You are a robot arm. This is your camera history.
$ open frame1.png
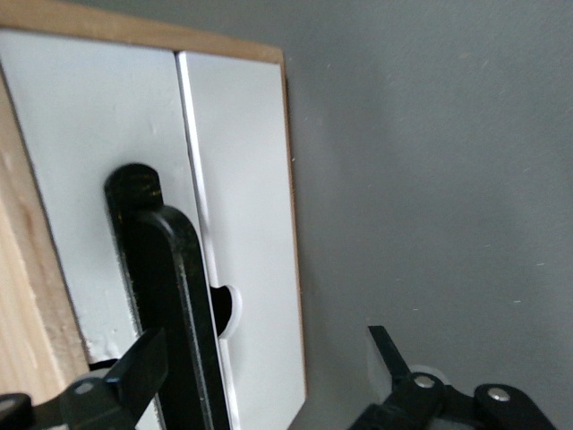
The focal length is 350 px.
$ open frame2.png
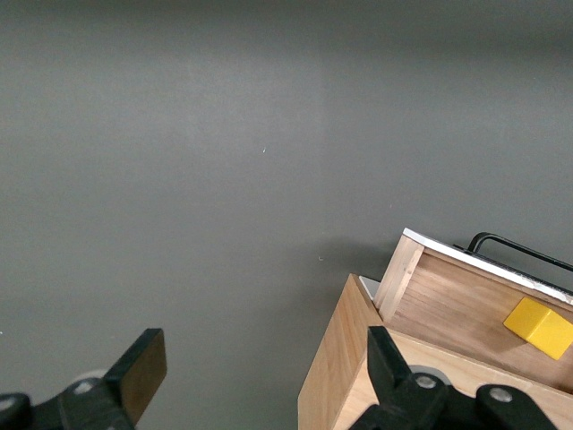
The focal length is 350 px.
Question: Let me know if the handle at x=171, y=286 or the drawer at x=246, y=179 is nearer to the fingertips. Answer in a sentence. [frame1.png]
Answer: When the handle at x=171, y=286 and the drawer at x=246, y=179 are compared by distance to the fingertips, the closer is the handle.

